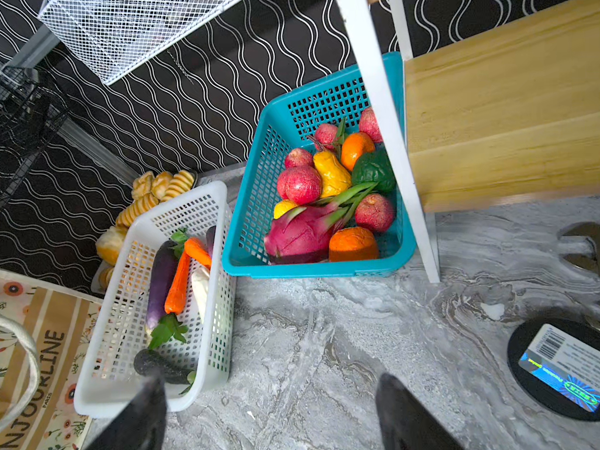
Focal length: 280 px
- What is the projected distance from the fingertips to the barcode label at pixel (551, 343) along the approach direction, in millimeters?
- Approximately 129mm
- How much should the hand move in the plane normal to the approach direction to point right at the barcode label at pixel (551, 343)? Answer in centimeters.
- Right by 26.5cm, then down by 12.1cm
